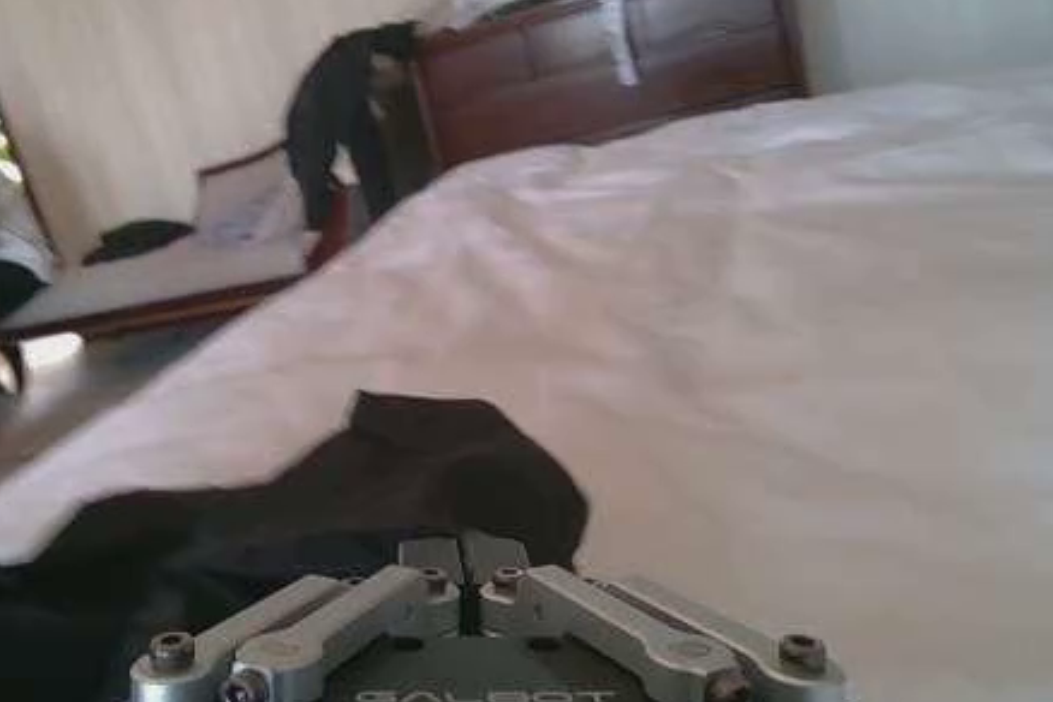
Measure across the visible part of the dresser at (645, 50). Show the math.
Actual size: about 114.1 cm
Endpoints: (420, 102), (793, 17)
Size in the image = sqrt((793 - 420)^2 + (102 - 17)^2) = 383 px
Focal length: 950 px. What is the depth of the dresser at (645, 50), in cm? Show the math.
Depth = focal length * actual size / size in the image = 950 * 114.1 / 383 = 283.0 cm
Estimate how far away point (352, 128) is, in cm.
280.1
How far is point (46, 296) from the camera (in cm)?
359.2
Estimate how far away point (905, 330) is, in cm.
47.7
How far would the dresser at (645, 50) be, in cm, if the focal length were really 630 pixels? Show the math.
Depth = focal length * actual size / size in the image = 630 * 114.1 / 383 = 187.7 cm
